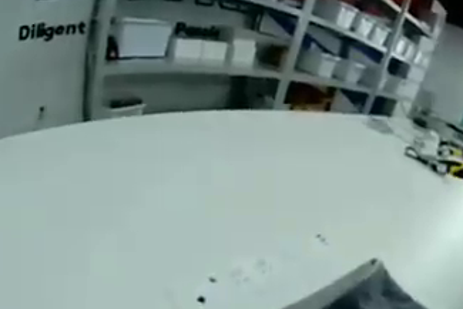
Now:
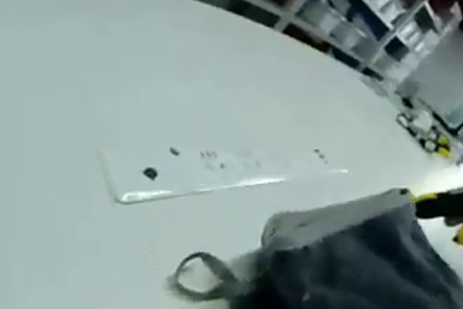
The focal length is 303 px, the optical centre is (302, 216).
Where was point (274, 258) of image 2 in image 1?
out of view
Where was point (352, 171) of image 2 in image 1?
[353, 240]
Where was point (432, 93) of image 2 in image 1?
[443, 100]
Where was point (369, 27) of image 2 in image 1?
[366, 55]
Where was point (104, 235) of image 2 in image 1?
out of view
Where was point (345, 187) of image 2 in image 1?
[346, 257]
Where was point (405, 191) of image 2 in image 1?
[374, 260]
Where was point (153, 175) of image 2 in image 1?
[203, 301]
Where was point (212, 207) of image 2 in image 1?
out of view
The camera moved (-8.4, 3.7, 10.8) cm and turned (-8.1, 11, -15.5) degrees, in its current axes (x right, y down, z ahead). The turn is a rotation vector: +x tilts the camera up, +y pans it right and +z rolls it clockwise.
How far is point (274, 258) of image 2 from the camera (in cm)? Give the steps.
Match in image 1: out of view, so can't triangulate
Depth by eye ≈ 13.7 cm
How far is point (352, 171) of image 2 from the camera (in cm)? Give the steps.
Match in image 1: (353, 240)
Lens distortion: small
Without the rotation = (353, 240) rotated by (8.1, -11, 15.5) degrees = (293, 202)
Parallax in x = 293 − 352 = -59 px
Pixels from centre = 293 − 302 = -9 px
Depth = (focal length × move right − pixels from centre × move ahead) ÷ parallax = (303 × (-8.4) − (-9) × 10.8) ÷ (-59) = (-2545.2 − (-97.2)) ÷ (-59) = -2448 ÷ (-59) = 41.5 cm
